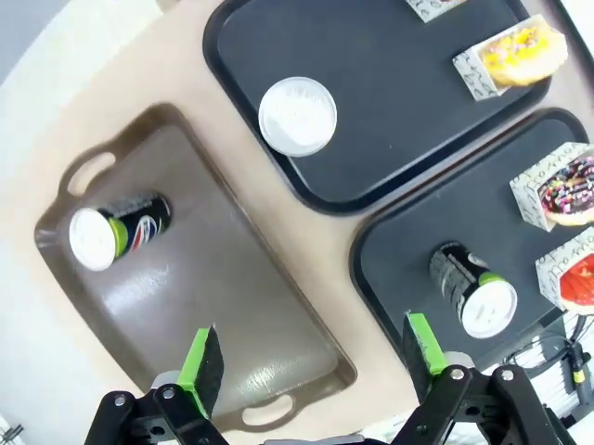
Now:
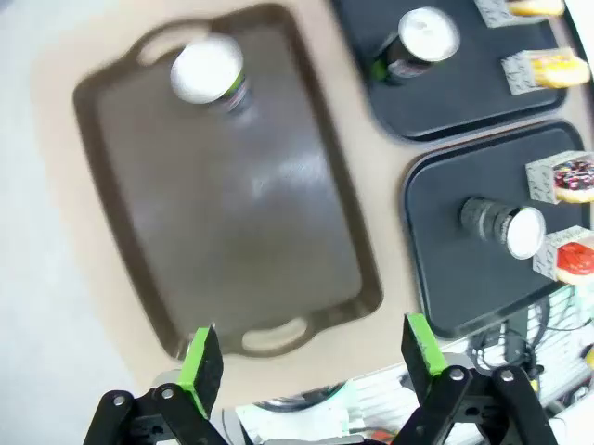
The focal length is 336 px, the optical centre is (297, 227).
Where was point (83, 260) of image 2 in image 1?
[97, 365]
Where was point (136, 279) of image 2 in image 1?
[138, 380]
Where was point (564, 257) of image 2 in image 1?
[569, 284]
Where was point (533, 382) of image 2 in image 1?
[580, 373]
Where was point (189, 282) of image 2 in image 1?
hidden
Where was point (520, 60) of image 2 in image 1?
[470, 59]
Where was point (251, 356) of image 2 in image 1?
[252, 430]
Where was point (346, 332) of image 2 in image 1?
[336, 397]
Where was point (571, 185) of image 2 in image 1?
[564, 209]
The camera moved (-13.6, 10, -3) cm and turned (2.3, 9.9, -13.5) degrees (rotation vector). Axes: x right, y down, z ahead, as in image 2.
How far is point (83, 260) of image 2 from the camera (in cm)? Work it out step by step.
Match in image 1: (97, 365)
Lens distortion: too large to triangulate
Estimated depth: about 38.8 cm
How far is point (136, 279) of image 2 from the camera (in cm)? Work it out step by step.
Match in image 1: (138, 380)
Lens distortion: too large to triangulate
Estimated depth: about 37.5 cm
